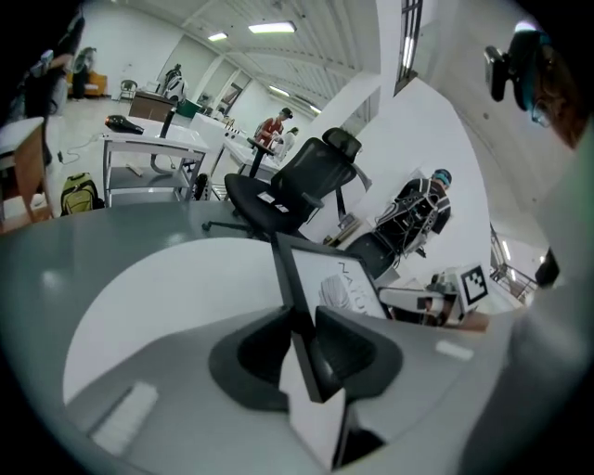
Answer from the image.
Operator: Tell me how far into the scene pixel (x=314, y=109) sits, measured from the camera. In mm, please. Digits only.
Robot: 3759
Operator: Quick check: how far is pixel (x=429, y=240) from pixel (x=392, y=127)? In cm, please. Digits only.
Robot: 204.4
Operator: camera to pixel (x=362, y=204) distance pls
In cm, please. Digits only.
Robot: 222.5
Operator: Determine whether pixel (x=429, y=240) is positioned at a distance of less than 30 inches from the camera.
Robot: no
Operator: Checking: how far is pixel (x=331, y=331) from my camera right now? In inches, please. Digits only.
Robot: 3.1
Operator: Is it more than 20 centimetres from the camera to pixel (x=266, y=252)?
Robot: yes
